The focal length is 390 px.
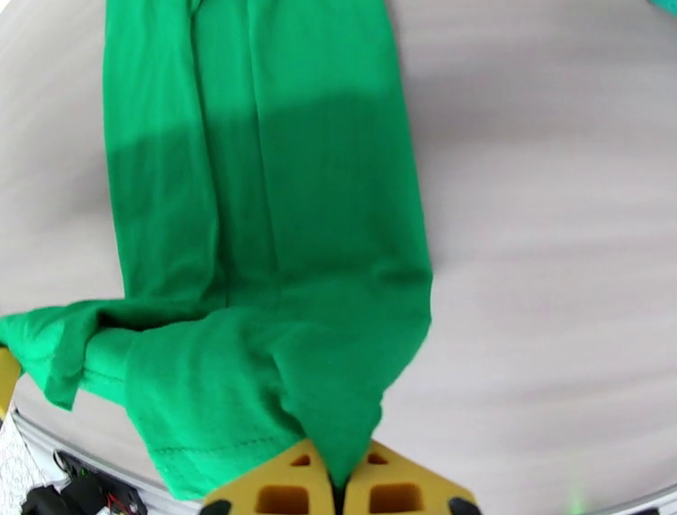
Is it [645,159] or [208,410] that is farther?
[645,159]

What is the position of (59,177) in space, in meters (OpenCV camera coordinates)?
(-0.270, -0.079, 0.284)

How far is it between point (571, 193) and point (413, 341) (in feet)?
0.411

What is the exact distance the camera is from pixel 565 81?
0.169 metres

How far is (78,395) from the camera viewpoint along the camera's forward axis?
1.133 feet

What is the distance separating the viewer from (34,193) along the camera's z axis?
0.989 ft

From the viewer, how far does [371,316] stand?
0.202 metres

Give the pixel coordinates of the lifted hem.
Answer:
(210, 386)

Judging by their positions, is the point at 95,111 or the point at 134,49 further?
the point at 95,111

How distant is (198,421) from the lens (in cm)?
9.6

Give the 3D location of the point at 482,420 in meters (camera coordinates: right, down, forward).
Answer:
(0.095, 0.108, 0.222)

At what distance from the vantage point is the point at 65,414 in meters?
0.372

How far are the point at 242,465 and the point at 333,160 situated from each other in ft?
0.524

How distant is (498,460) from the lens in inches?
8.87

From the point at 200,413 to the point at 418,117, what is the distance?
0.585ft

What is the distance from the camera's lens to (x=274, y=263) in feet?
0.745

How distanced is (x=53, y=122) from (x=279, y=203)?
27.8 cm

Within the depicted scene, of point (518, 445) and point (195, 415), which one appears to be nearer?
point (195, 415)
